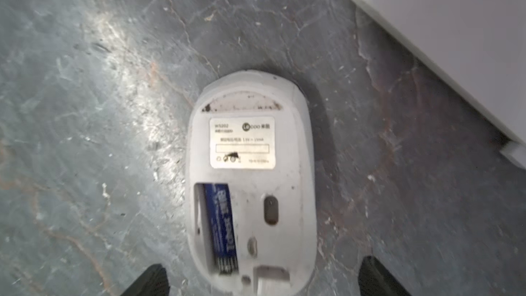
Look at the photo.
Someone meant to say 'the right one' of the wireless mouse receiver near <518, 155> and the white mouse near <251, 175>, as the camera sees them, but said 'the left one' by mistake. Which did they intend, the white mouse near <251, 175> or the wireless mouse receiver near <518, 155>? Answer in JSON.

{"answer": "the wireless mouse receiver"}

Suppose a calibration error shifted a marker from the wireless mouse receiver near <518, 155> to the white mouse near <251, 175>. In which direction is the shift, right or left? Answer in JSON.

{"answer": "left"}

